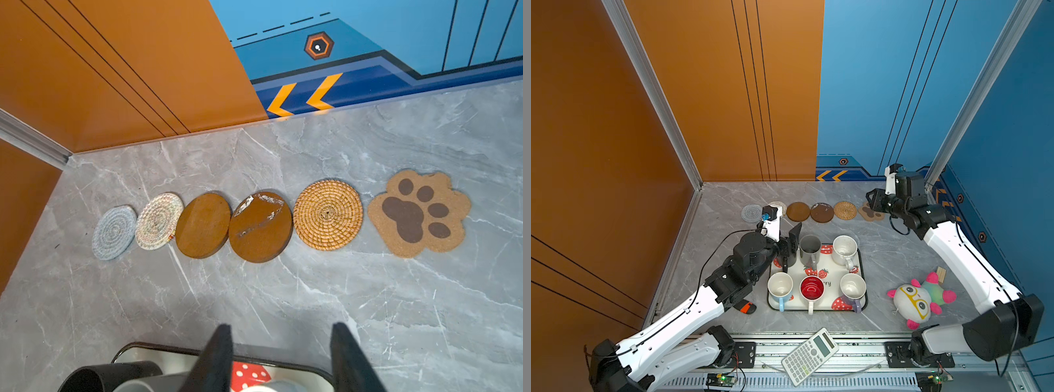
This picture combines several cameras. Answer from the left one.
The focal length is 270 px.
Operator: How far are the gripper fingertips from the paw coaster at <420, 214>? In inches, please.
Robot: 12.7
